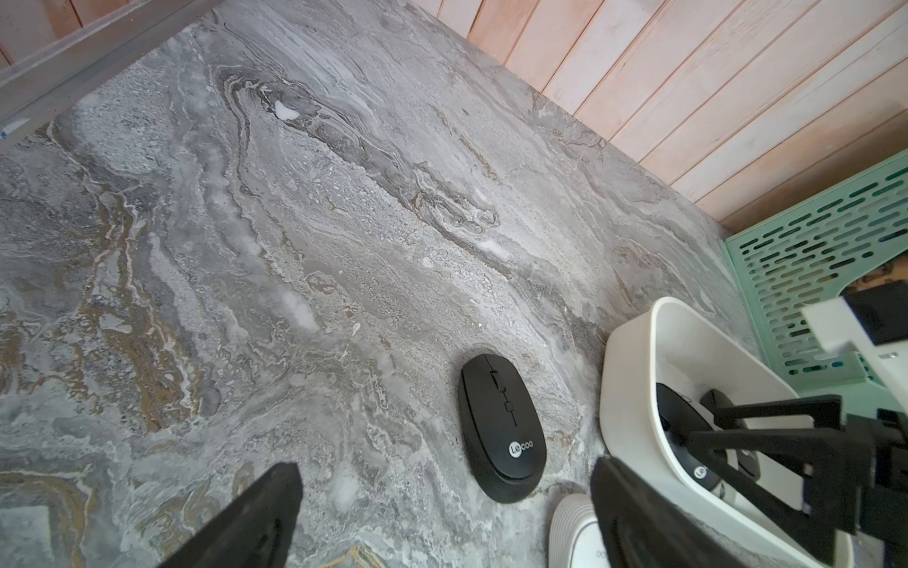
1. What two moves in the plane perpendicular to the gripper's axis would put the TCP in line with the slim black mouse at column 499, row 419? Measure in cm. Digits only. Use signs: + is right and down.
[3.7, 8.5]
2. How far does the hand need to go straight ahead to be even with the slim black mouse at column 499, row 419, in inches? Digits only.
3.8
